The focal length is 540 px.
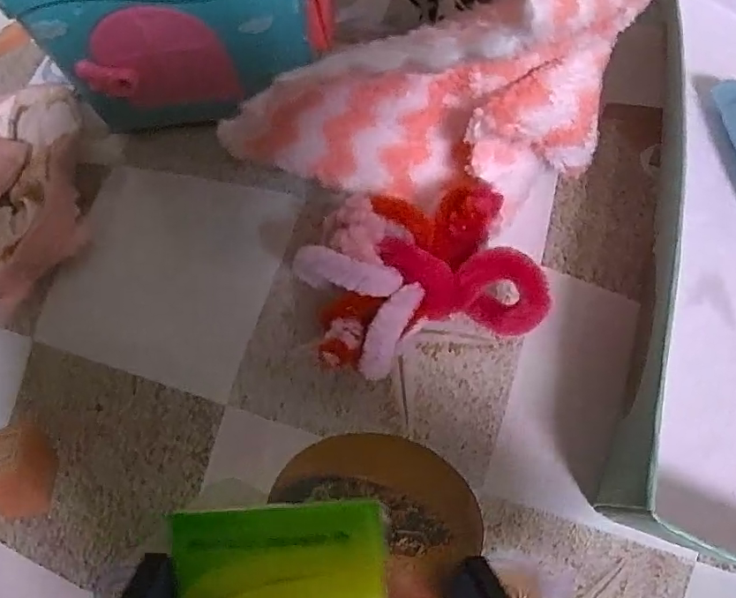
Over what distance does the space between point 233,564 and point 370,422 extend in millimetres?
48

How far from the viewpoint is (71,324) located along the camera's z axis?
0.141 m

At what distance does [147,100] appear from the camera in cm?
14.4

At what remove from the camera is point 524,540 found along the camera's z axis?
0.390 ft

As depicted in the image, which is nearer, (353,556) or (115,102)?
(353,556)

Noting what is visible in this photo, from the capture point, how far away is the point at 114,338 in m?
0.139

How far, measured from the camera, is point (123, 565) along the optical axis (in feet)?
0.388

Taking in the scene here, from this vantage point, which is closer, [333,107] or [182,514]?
[182,514]

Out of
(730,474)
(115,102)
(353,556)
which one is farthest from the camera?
(115,102)

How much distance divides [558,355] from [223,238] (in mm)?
95

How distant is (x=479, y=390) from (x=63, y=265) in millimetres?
126

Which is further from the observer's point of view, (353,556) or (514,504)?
(514,504)

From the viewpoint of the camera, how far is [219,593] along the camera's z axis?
0.309 ft

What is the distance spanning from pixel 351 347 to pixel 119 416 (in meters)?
0.067

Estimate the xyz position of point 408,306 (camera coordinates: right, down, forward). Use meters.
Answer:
(0.009, 0.002, 0.118)

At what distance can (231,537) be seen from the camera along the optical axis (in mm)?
100

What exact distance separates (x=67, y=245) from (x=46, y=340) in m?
0.029

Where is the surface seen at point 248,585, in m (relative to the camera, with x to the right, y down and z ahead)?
(-0.023, 0.056, 0.095)

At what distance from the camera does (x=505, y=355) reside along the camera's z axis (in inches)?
5.28

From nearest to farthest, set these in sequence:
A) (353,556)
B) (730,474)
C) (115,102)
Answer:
(353,556), (730,474), (115,102)

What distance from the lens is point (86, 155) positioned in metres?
0.162

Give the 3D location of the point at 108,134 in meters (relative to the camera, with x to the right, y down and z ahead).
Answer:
(-0.085, -0.060, 0.165)

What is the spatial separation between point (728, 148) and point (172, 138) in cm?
18.4
